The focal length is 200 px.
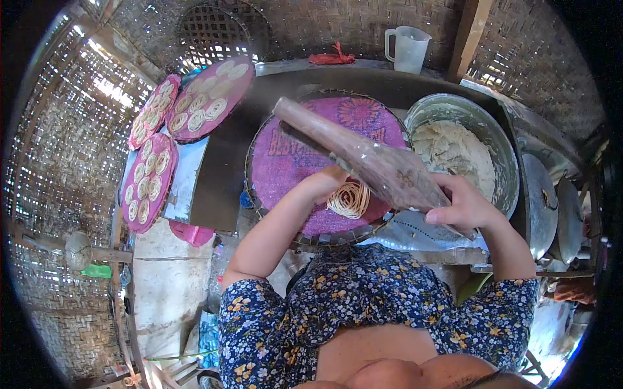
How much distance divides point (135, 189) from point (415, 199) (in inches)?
32.41

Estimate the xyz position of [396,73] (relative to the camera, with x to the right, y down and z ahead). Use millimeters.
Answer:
(305, -441, 572)

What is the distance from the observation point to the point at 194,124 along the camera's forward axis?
1.620 feet

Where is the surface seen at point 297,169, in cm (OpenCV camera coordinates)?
(-3.1, -5.8, 44.1)

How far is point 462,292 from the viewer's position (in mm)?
952

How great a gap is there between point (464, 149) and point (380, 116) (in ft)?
1.021

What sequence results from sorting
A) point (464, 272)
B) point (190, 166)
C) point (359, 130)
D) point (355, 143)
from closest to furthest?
point (355, 143)
point (359, 130)
point (190, 166)
point (464, 272)

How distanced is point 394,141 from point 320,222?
24.0 centimetres

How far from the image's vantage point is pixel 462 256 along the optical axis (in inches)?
18.69

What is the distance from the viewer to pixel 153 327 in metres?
0.744

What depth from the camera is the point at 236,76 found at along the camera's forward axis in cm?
49.9

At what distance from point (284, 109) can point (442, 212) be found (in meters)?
0.217

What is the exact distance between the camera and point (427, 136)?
54.5 centimetres

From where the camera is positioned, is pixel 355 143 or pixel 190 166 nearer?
pixel 355 143

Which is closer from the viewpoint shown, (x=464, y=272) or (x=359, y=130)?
(x=359, y=130)

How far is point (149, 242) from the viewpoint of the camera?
2.728 feet

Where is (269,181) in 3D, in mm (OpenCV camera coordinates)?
(-94, -32, 442)

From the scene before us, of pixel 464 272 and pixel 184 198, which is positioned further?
pixel 464 272

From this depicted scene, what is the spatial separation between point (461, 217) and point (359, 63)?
2.226ft

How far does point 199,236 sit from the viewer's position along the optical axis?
0.690 metres

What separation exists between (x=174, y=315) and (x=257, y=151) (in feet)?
4.476

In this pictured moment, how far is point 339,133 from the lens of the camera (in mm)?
201

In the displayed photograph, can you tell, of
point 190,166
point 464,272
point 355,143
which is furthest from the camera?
point 464,272
